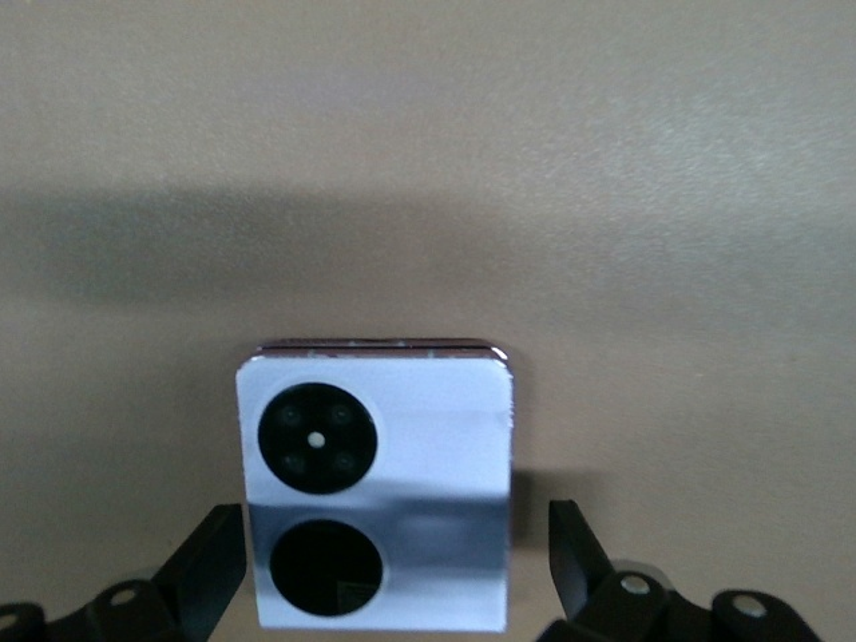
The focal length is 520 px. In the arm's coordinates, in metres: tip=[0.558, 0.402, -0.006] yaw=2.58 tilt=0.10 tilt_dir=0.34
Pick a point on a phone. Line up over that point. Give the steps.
Phone: pixel (377, 488)
Going straight down, the gripper lands at: (397, 511)
Offset right in the picture ≈ -0.001 m
Offset up in the picture ≈ 0.023 m
Picture right, in the arm's axes = (cos(yaw), sin(yaw)) = (cos(2.58), sin(2.58)) = (-0.846, 0.533)
Picture up, in the arm's axes = (-sin(yaw), cos(yaw)) = (-0.533, -0.846)
Move = offset right × picture right + offset up × picture up = -0.001 × (-0.846, 0.533) + 0.023 × (-0.533, -0.846) = (-0.011, -0.020) m
Target = tip + move = (0.558, 0.402) + (-0.011, -0.020) = (0.547, 0.382) m
Distance to move = √((-0.011)² + (-0.020)²) = 0.023 m
Lined up before moving (within 0.02 m)? 0.023 ≥ 0.02, so no
